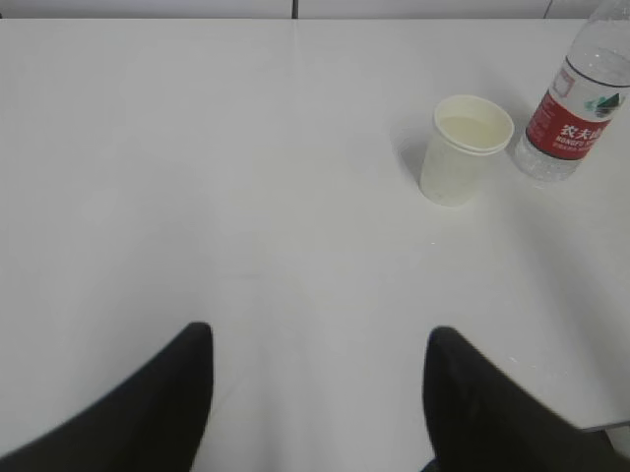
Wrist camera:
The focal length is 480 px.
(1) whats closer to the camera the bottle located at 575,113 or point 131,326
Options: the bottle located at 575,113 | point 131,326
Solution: point 131,326
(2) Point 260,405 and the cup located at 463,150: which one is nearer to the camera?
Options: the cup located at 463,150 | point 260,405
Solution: point 260,405
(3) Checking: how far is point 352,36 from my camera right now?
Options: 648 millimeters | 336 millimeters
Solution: 648 millimeters
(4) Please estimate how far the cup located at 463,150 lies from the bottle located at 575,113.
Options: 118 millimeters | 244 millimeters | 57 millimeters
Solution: 118 millimeters
